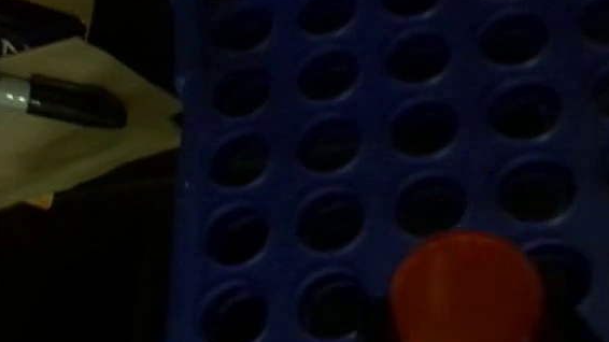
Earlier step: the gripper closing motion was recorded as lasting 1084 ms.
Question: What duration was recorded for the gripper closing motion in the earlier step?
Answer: 1084 ms.

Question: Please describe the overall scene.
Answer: A blue panel with rows of round holes fills much of a dimly lit view. A blurry, rounded orange-red object appears in front of it near the bottom. At the left, a dark-capped pen or marker lies on a pale, paper-like sheet against a dark background.

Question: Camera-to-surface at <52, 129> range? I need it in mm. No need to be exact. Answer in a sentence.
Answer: The z-distance from the camera to the surface at <52, 129> is 447 mm.

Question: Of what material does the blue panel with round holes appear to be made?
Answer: It appears to be plastic.

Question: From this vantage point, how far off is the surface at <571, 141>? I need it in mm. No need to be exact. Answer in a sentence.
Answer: The z-distance from the camera to the surface at <571, 141> is 252 mm.

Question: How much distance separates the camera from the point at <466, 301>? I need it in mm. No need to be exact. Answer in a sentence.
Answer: Looking through the camera, the point at <466, 301> is about 155 mm away.

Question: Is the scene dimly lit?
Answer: Yes, it is.

